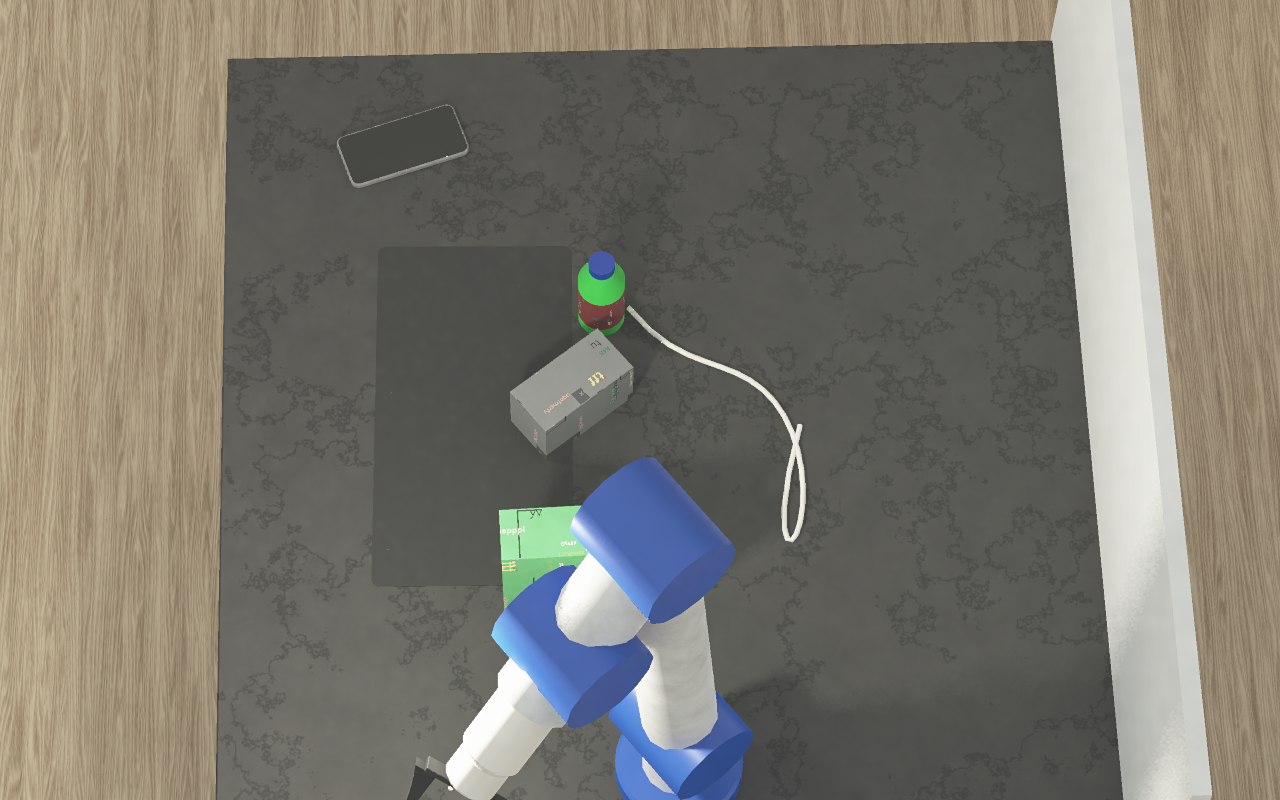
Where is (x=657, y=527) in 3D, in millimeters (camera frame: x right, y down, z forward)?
(16, 117, 3541)

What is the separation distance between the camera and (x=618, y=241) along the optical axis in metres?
4.51

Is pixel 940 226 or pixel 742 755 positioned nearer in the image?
pixel 742 755

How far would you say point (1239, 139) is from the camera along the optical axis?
211.00 inches

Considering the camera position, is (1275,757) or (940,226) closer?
(940,226)

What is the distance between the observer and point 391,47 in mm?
5409

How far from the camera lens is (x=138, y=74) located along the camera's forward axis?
538.5cm

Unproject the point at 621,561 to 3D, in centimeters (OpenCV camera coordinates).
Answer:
(-1.7, 14.8, 355.1)

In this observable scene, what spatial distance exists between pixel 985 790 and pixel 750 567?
1.198 feet

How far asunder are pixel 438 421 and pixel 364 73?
1.543 ft

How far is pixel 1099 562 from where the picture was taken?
4.33 metres

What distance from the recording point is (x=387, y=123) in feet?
14.97

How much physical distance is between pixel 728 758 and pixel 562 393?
490 millimetres

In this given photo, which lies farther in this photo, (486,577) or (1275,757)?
(1275,757)

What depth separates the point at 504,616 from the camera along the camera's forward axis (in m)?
3.66

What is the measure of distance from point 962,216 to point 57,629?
1.33m

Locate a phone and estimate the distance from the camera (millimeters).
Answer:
(402,146), 4550 millimeters

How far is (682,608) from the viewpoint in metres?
3.61
